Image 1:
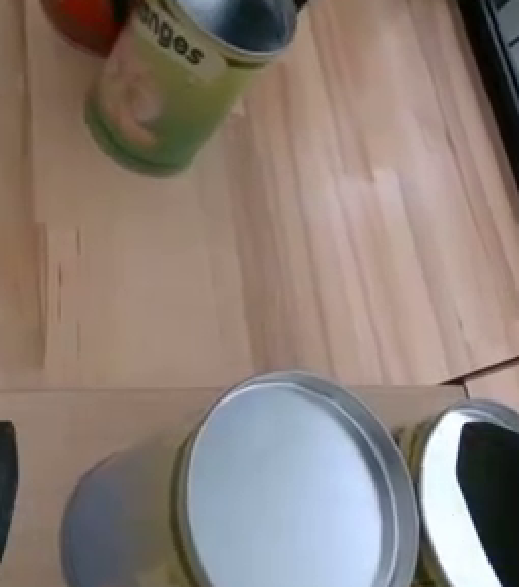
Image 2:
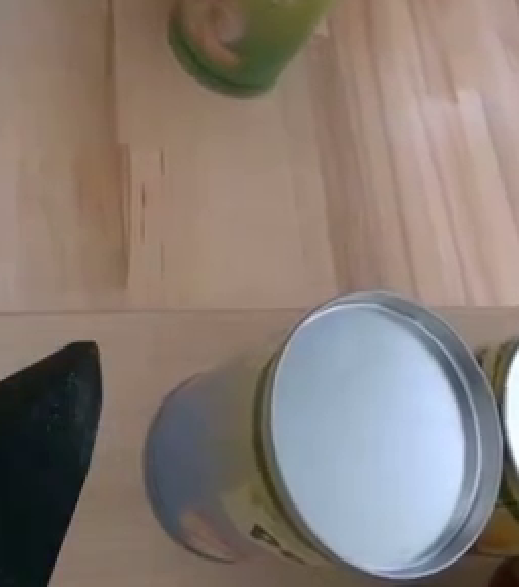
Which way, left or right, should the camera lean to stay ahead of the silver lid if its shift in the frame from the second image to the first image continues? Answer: Left.
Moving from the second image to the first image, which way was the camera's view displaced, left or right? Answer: Right.
